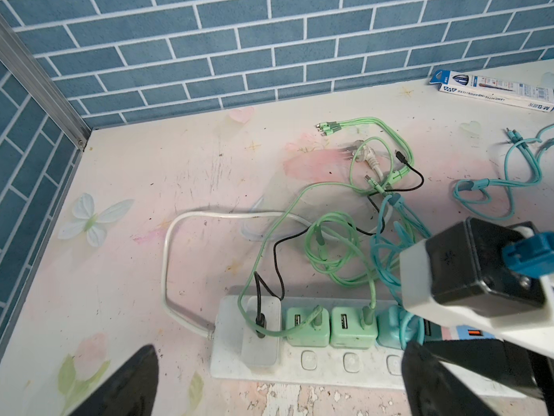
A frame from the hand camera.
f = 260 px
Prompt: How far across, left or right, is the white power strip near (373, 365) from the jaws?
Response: 9.7 centimeters right, approximately.

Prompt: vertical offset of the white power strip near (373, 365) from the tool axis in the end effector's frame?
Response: Move the gripper 16.4 centimeters down.

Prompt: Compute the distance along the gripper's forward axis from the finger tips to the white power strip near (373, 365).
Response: The white power strip near (373, 365): 10.3 centimeters.

